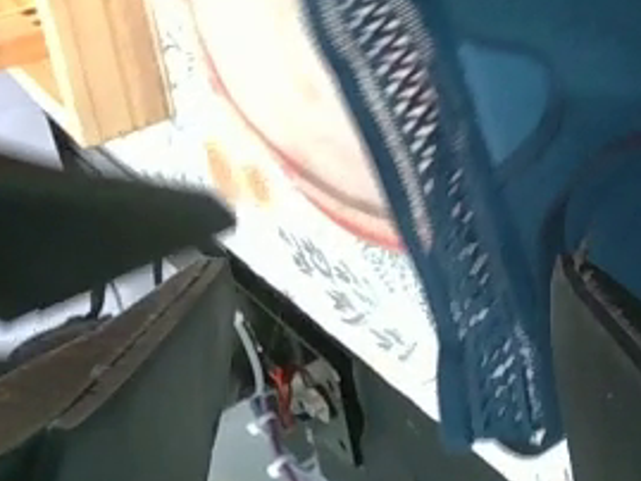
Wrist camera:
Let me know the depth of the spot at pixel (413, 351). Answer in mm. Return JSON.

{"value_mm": 378}

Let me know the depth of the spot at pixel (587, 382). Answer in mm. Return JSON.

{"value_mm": 122}

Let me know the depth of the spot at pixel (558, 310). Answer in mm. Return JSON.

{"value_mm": 142}

